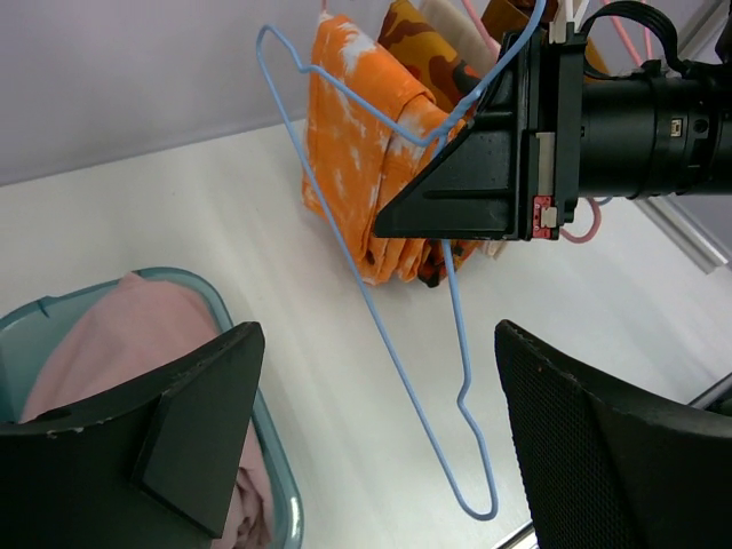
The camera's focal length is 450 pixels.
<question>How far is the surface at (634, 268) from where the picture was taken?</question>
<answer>75.7 centimeters, roughly.</answer>
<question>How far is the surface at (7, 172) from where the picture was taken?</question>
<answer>63.2 centimeters, roughly.</answer>
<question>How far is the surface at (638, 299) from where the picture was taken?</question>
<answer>72.5 centimeters, roughly.</answer>
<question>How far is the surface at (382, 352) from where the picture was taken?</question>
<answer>60.1 centimeters, roughly.</answer>
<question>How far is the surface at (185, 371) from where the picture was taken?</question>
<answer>10.1 centimeters, roughly.</answer>
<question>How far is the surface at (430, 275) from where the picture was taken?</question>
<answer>59.2 centimeters, roughly.</answer>
